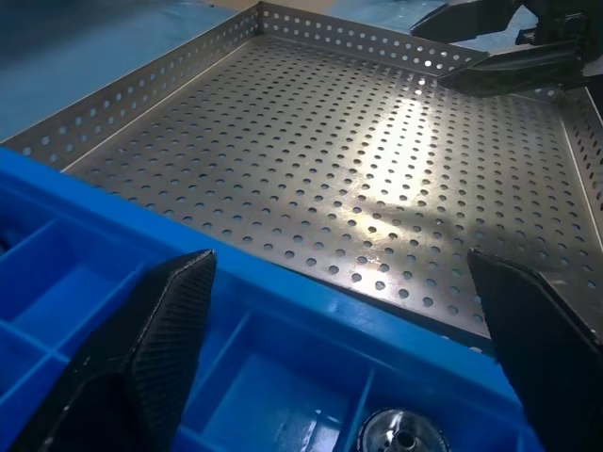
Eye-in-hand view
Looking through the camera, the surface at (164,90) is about 367 mm away.
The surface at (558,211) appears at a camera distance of 297 mm.
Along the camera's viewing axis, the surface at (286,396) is 168 mm out.
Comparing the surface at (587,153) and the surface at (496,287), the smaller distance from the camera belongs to the surface at (496,287).
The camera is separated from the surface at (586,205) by 305 mm.
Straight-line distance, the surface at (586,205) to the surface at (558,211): 32 mm.
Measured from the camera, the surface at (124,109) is 328 mm away.
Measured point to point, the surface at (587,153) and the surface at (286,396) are 350 mm apart.
